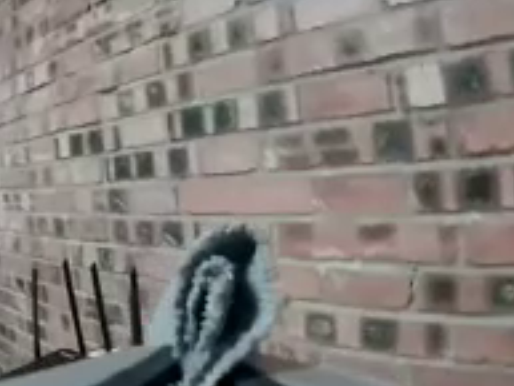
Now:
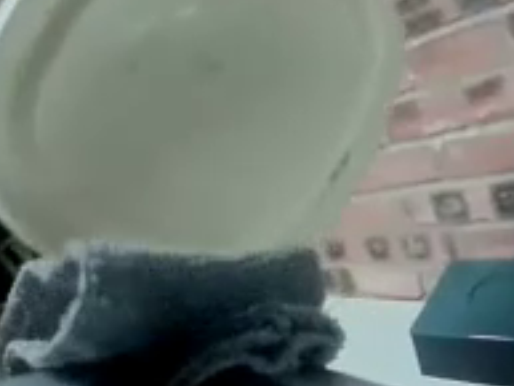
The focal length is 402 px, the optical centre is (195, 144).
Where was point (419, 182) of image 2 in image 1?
[298, 298]
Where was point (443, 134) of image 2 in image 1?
[329, 261]
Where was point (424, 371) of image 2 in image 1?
out of view
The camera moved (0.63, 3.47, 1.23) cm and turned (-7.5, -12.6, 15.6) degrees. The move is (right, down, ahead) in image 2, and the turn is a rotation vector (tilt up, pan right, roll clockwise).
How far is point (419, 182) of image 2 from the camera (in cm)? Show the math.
Match in image 1: (298, 298)
Lens distortion: too large to triangulate
Depth by eye ≈ 48.6 cm
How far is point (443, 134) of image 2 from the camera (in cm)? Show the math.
Match in image 1: (329, 261)
Lens distortion: too large to triangulate
Depth by eye ≈ 44.4 cm
